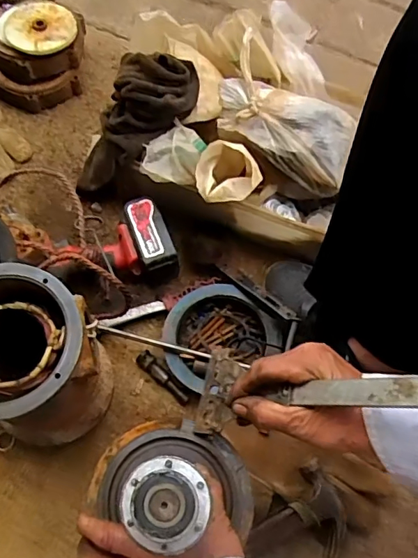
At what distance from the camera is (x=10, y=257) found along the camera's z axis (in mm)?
607

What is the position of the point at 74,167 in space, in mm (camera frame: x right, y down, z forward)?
(-206, -169, 780)

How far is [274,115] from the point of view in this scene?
25.07 inches

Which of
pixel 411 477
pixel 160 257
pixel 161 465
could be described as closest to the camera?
pixel 161 465

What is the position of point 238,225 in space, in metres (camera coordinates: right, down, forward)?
(0.040, -0.072, 0.703)

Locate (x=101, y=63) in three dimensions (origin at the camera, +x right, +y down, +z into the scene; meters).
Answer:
(-0.181, -0.359, 0.865)

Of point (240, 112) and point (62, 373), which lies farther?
point (240, 112)

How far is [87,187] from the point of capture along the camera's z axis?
73.0cm

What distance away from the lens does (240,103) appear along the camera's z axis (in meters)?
0.646

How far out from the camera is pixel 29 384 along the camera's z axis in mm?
453

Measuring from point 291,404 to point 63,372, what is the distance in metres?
0.199

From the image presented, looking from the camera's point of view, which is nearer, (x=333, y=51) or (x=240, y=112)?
(x=240, y=112)

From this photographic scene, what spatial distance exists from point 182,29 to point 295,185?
0.258 meters

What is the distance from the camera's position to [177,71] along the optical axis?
2.075 ft

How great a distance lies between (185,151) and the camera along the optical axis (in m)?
0.637

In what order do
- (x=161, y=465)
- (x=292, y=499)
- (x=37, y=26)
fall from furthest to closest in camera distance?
(x=37, y=26), (x=292, y=499), (x=161, y=465)

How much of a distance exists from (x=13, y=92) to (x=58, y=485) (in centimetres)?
59.4

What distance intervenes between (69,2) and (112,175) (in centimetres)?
41.7

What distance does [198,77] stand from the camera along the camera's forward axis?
657mm

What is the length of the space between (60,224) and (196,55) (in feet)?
0.974

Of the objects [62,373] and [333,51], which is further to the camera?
[333,51]

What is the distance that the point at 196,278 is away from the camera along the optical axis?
0.711 meters

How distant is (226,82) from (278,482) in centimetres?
49.0
